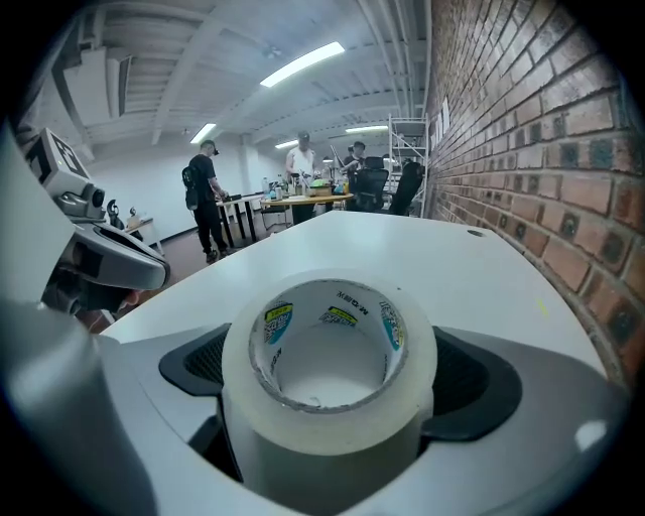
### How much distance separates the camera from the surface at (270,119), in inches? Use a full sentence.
The range from the camera to the surface at (270,119) is 123.1 inches.

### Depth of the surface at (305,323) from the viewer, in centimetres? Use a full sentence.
The surface at (305,323) is at a depth of 11.3 centimetres.

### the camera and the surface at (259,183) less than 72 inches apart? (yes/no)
no

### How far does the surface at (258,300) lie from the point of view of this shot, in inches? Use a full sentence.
In camera coordinates, the surface at (258,300) has a depth of 3.9 inches.

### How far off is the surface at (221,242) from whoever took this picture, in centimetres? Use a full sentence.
Looking through the camera, the surface at (221,242) is about 182.5 centimetres away.

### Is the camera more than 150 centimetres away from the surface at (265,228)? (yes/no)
yes

